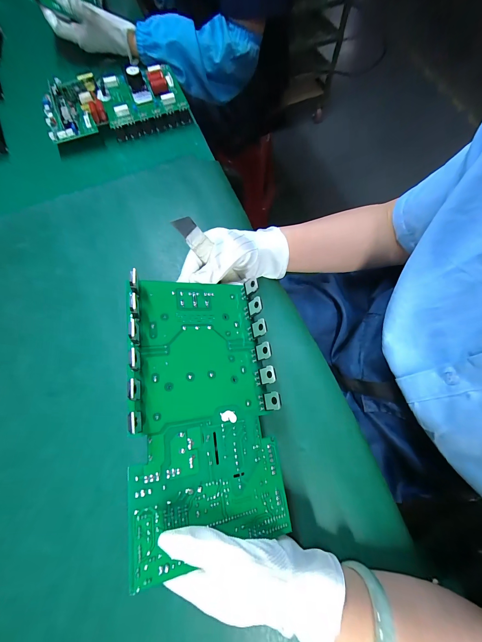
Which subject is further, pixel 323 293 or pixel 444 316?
pixel 323 293

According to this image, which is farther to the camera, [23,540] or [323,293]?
[323,293]

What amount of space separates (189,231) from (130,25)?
1.672 feet

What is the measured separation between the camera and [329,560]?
0.210 m

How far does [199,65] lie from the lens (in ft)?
1.598

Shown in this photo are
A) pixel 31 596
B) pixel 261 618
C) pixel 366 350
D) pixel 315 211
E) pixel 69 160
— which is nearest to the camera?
pixel 261 618

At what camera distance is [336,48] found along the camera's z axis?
4.289ft

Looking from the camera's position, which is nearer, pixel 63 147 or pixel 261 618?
pixel 261 618

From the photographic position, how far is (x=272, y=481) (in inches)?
9.06

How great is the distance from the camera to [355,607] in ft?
0.634

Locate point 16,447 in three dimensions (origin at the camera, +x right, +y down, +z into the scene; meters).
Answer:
(-0.249, 0.141, 0.290)

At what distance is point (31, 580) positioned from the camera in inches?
9.96

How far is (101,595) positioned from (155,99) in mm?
651

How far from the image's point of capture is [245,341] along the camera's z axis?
10.50 inches

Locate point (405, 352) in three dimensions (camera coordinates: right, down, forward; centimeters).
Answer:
(19.2, 3.7, 30.7)

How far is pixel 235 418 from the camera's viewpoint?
0.237 m

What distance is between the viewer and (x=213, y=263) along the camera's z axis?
27.7 cm

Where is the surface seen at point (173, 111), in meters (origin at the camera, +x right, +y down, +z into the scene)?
(-0.113, -0.352, 0.440)

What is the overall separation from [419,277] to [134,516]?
0.341 metres

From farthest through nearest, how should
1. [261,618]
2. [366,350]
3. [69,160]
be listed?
[69,160], [366,350], [261,618]

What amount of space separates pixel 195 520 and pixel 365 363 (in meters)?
0.304

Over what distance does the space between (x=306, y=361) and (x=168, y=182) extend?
0.352 metres

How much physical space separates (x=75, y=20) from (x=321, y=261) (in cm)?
61.0
